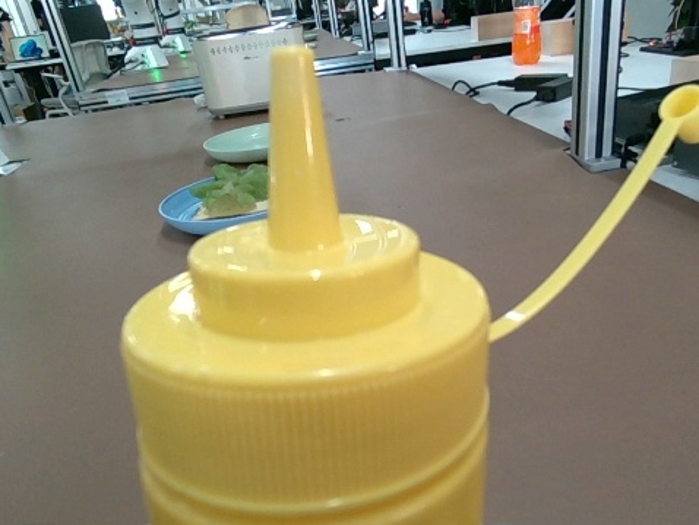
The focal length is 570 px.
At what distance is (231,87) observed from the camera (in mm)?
1313

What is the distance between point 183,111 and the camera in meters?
1.516

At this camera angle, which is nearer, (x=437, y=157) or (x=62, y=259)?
(x=62, y=259)

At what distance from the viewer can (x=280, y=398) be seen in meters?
0.067

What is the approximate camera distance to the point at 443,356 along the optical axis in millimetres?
72

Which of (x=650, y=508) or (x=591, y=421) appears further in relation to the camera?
(x=591, y=421)

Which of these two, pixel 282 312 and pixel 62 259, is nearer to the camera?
pixel 282 312

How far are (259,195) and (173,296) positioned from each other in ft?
2.021

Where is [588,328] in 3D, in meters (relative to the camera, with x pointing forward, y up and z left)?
(0.382, -0.046, -0.167)

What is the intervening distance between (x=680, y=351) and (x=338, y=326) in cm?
34.7

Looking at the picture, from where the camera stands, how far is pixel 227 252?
0.263 feet

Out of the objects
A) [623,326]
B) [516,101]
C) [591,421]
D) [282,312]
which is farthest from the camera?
[516,101]

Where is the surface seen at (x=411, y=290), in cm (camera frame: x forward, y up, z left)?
(7.9, -0.4, -0.9)

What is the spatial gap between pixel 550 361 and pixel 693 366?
0.085 meters

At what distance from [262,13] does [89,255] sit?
965mm

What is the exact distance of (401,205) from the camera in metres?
0.660

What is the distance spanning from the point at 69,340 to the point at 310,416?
46.5 centimetres

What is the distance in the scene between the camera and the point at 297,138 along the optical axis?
0.081 meters

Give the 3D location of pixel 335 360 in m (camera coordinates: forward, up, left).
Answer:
(0.069, -0.012, 0.002)

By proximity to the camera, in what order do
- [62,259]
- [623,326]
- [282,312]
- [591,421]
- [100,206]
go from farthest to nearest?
[100,206] → [62,259] → [623,326] → [591,421] → [282,312]

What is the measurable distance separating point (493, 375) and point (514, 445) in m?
0.063

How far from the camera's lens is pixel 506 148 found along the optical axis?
0.817m

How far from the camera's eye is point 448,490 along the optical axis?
0.254 feet
